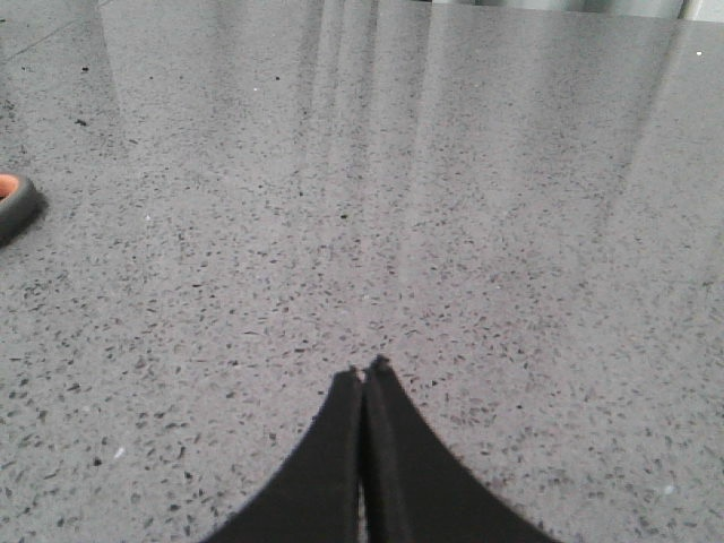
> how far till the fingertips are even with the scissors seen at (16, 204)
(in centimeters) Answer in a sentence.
The forward distance from the fingertips along the gripper's pointing direction to the scissors seen at (16, 204) is 12 centimeters.
